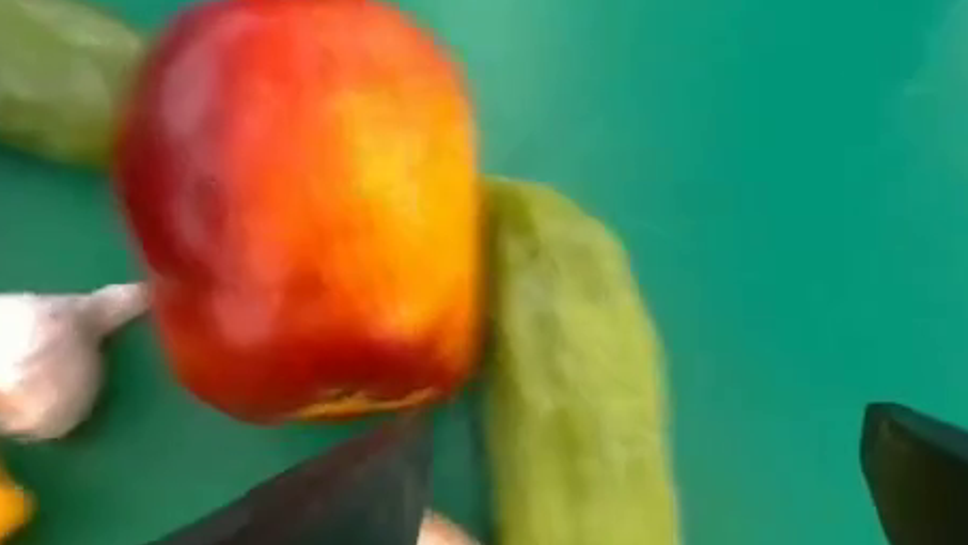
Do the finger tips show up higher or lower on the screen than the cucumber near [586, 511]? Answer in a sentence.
The finger tips are higher in the image.

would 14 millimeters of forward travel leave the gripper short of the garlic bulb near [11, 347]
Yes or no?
Yes.

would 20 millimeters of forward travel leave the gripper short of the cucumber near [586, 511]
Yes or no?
Yes.

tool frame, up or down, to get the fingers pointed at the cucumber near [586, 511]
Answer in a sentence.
It's down.

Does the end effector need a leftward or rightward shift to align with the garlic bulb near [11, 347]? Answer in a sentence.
I'm going with left.

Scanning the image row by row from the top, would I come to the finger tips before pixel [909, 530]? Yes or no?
Yes.

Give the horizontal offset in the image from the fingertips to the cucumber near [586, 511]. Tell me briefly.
Approximately 6 millimeters to the left.

